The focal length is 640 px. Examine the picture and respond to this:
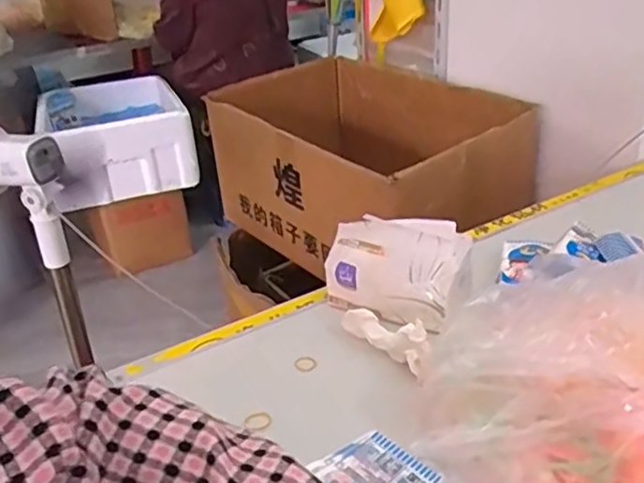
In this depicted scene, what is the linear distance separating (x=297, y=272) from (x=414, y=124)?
36.4 cm

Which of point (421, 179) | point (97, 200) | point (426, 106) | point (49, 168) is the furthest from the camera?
point (97, 200)

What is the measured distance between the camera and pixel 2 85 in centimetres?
209.7

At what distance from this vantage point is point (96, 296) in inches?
70.88

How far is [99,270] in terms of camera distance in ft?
5.897

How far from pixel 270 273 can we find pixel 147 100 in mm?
999

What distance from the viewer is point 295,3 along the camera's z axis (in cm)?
244.7

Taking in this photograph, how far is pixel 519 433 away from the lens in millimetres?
432

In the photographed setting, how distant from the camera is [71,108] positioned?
1891 mm

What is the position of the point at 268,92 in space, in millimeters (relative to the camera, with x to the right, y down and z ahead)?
(-104, -287, 1233)

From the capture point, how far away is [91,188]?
1.611 metres

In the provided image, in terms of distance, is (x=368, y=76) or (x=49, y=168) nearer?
(x=49, y=168)

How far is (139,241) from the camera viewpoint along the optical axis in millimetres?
1919

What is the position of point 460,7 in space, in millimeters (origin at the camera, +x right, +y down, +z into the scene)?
(250, -425, 1160)

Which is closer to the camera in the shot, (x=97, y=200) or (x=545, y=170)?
(x=545, y=170)

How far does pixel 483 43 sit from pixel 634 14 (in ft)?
1.020

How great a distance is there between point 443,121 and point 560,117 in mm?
350

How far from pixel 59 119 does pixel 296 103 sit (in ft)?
2.844

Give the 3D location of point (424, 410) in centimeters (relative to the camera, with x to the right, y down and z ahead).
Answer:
(7.6, 12.6, 47.8)

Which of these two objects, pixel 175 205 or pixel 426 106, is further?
pixel 175 205

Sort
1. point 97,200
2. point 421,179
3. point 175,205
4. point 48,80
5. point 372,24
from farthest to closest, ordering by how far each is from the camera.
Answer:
point 48,80 → point 175,205 → point 97,200 → point 372,24 → point 421,179

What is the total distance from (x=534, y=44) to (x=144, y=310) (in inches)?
48.47

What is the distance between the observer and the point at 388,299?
0.615 meters
